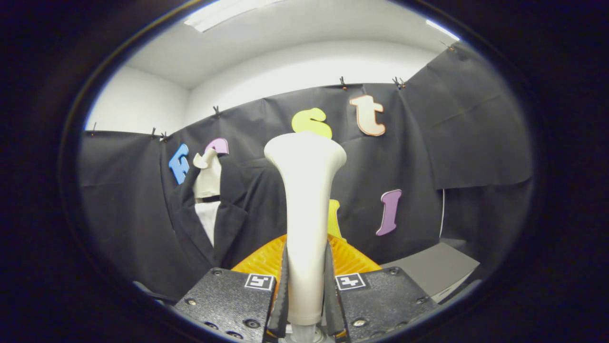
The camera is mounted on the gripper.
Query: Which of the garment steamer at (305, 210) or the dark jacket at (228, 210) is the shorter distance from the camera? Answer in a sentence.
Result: For the garment steamer at (305, 210) versus the dark jacket at (228, 210), closer to the camera is the garment steamer.
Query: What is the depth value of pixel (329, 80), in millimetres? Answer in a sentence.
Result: Pixel (329, 80) sits 789 mm from the camera.
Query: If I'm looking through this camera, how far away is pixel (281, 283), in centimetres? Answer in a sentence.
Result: Pixel (281, 283) has a depth from the camera of 6.3 cm.
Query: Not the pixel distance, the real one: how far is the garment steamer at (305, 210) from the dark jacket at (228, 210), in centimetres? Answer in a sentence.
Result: A straight line from the garment steamer at (305, 210) to the dark jacket at (228, 210) would be 24.5 cm long.
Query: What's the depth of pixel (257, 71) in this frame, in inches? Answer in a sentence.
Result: From the viewpoint of this photo, pixel (257, 71) is 35.7 in away.
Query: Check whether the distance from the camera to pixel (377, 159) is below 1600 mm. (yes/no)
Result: Yes
